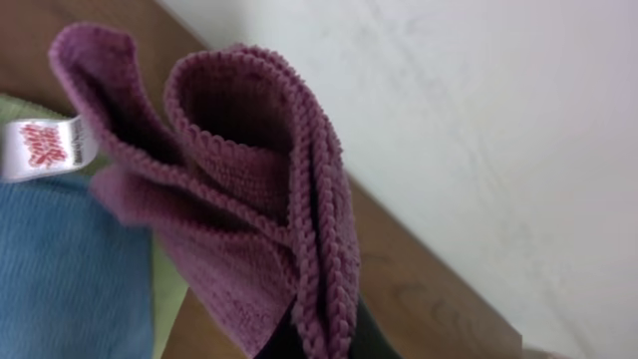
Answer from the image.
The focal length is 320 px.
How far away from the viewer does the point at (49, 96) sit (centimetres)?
It's 22.0 centimetres away.
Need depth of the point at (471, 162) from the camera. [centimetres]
40.9 centimetres from the camera.
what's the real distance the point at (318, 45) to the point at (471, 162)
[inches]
Looks like 9.4 inches.
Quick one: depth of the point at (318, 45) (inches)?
It's about 12.5 inches away.
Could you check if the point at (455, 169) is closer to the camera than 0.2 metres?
no
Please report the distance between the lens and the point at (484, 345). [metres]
Looks like 0.733 metres.
